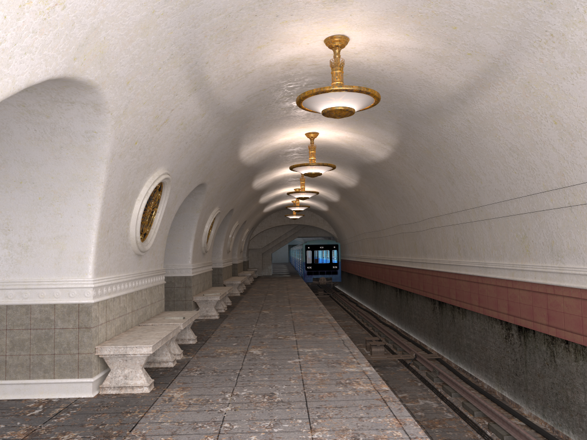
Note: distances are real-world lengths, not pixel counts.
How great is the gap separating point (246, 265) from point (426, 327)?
17413mm

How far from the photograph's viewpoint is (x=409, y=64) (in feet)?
21.5

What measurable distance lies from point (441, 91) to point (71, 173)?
15.7ft

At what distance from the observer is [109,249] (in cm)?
586

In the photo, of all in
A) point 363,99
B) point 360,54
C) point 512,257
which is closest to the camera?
point 363,99

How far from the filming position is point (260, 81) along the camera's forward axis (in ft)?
22.8

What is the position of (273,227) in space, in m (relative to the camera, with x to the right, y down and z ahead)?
(-1.18, 0.43, 30.33)

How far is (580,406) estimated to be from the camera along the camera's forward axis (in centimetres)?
632

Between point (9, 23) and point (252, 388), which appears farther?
point (252, 388)

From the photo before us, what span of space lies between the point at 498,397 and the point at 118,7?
8107 millimetres

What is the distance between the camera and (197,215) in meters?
11.2

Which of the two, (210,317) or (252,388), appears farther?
(210,317)

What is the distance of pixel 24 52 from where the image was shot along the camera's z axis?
3131 millimetres

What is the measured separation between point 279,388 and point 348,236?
20.4 meters

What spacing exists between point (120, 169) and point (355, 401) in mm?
3457

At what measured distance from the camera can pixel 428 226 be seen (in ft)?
38.9

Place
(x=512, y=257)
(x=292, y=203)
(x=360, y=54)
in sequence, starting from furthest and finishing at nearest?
(x=292, y=203)
(x=512, y=257)
(x=360, y=54)

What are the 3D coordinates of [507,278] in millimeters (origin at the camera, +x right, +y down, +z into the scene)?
(3362, 923, 7983)

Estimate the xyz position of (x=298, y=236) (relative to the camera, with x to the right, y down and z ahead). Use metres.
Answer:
(0.31, 1.09, 32.70)

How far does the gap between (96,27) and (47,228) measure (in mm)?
2596

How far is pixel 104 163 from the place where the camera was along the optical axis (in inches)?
202

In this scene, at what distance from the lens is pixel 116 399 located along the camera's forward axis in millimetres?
5188
